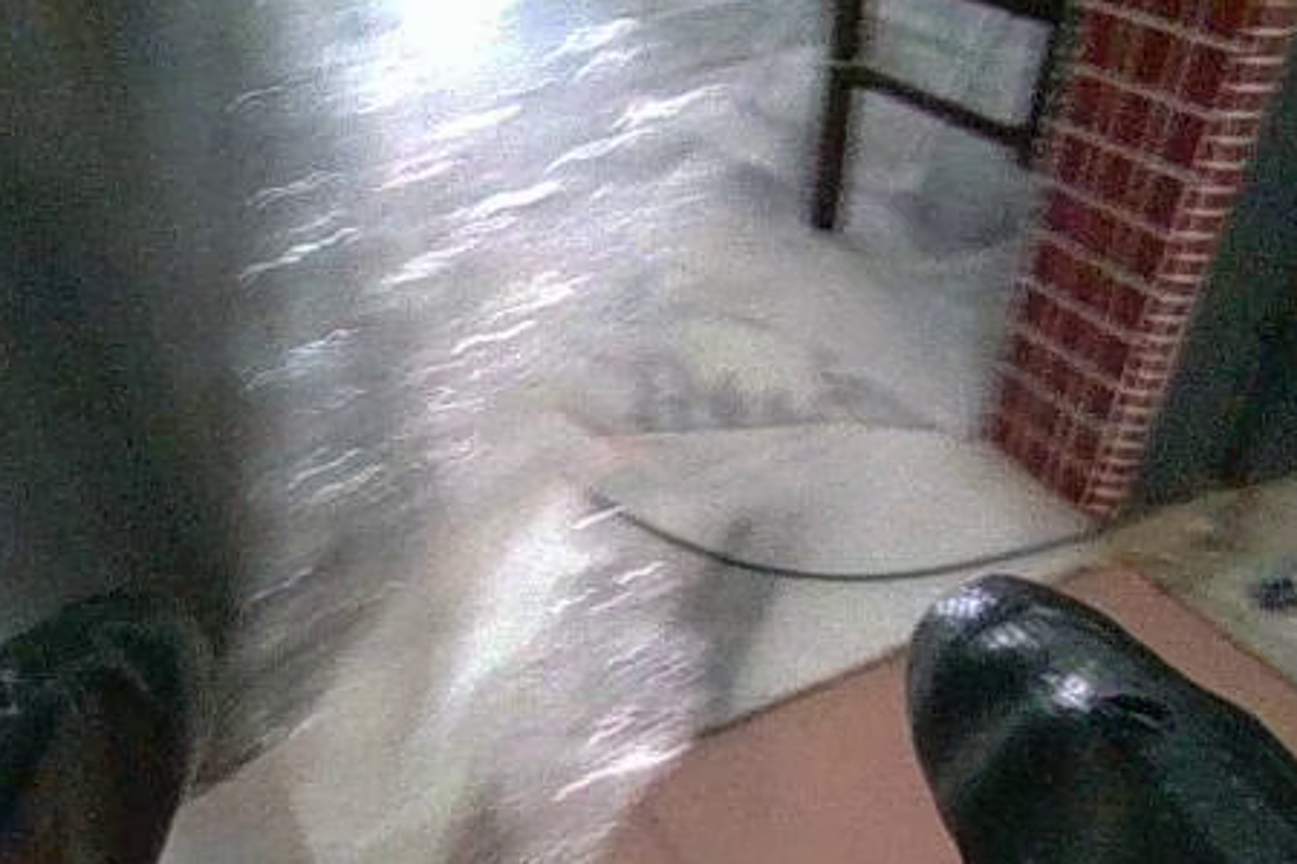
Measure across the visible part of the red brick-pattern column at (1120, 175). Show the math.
Physical size ≈ 15.5 cm
Edge pixels: (1044, 147), (1226, 214)
Size in the image = √((1226 − 1044)² + (214 − 147)²) = 194 px
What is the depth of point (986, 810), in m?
0.089
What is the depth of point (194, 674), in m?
0.100
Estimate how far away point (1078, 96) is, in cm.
93.5
